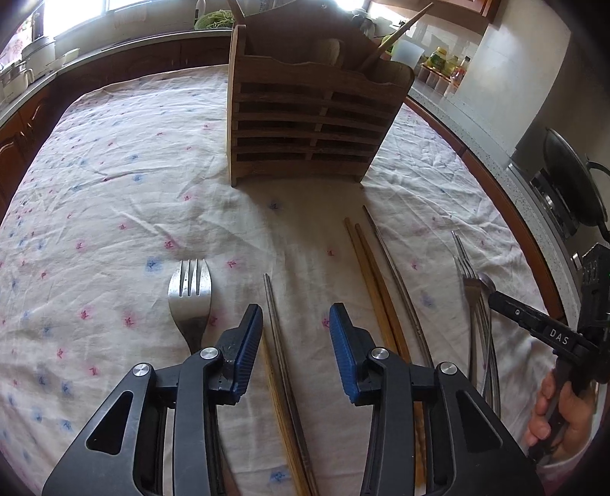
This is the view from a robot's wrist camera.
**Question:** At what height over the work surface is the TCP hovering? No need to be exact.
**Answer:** 21 mm.

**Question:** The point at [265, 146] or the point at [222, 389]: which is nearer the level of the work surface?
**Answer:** The point at [265, 146].

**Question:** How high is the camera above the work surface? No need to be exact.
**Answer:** 147 mm.

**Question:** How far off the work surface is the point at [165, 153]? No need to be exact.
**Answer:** 0 mm.

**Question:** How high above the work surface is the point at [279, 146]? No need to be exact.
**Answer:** 38 mm.

